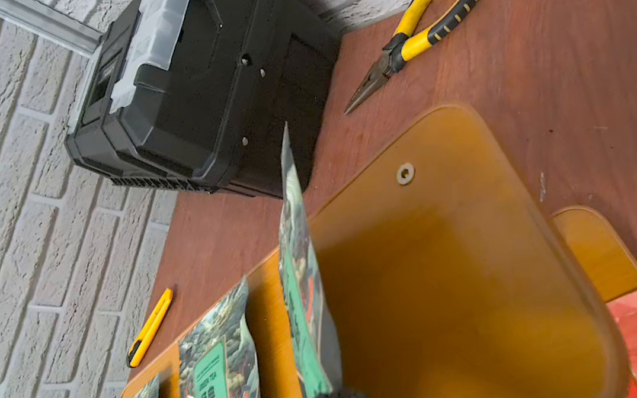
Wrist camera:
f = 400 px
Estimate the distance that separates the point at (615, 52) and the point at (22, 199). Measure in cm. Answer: Estimated: 77.8 centimetres.
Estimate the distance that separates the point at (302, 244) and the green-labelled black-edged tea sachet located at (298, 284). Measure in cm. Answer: Estimated: 1.3 centimetres.
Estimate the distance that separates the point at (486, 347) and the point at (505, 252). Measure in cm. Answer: Estimated: 2.4 centimetres.
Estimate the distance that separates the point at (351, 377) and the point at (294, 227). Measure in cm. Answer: Estimated: 5.1 centimetres.
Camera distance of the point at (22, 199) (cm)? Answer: About 65.9 centimetres from the camera.
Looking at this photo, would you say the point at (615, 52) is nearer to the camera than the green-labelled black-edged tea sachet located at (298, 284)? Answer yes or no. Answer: No.
